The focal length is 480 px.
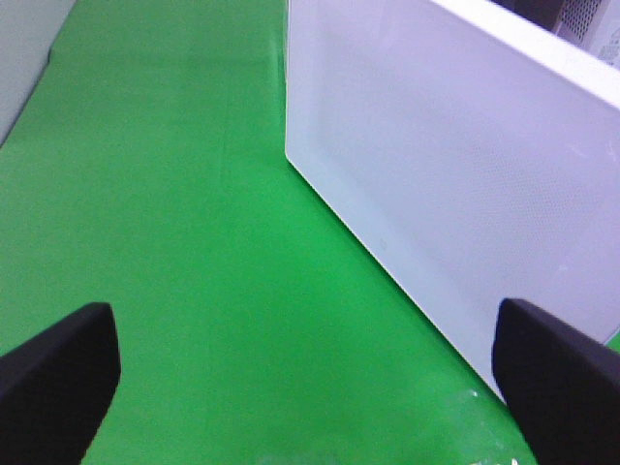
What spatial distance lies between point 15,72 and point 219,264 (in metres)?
0.393

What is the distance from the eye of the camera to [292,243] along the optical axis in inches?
19.19

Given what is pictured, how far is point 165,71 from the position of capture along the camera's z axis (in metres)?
0.687

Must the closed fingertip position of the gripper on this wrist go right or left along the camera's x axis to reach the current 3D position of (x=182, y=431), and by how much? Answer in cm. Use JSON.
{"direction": "left", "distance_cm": 9.5}

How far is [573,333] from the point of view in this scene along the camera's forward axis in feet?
0.319

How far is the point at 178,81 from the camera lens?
0.672 m

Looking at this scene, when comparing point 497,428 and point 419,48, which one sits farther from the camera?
point 497,428

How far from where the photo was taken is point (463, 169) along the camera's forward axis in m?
0.325

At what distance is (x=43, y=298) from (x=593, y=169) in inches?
17.33

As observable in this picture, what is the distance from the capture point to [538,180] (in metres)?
0.278

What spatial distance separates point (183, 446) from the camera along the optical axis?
0.358 m

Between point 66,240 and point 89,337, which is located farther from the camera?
point 66,240

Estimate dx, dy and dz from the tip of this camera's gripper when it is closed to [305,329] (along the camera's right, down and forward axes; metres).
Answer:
(-0.002, 0.073, 0.303)

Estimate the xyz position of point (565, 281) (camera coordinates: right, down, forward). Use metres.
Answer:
(0.154, 0.042, 0.288)

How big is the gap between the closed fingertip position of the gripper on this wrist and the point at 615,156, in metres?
0.197

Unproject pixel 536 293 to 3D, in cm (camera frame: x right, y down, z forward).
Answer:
(14.7, 5.3, 31.1)

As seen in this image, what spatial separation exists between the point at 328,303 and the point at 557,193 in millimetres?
231

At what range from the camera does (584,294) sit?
0.920 feet

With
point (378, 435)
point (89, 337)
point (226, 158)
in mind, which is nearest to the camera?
point (89, 337)

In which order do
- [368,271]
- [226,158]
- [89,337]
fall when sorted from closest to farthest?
[89,337], [368,271], [226,158]

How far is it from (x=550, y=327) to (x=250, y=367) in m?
0.331

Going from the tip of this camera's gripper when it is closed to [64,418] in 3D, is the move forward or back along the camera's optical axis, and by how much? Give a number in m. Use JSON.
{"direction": "back", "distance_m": 0.025}

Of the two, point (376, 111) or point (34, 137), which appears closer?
point (376, 111)

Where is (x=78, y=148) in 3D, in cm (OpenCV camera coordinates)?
(-27.2, -7.5, 57.2)

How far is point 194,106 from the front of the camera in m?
0.636

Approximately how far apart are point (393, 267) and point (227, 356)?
0.170 meters

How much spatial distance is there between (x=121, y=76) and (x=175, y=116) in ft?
0.418
